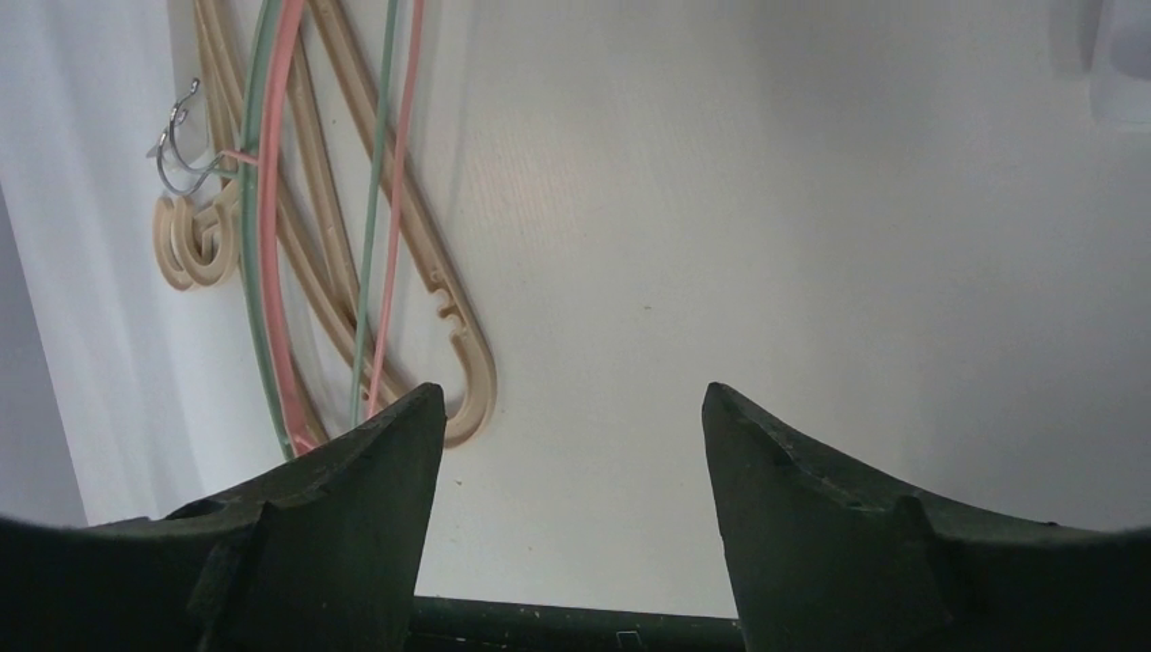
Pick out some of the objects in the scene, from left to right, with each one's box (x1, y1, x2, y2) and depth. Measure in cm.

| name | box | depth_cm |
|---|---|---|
| beige plastic hanger | [195, 0, 495, 447] | 34.3 |
| beige plastic hanger | [309, 0, 497, 448] | 30.6 |

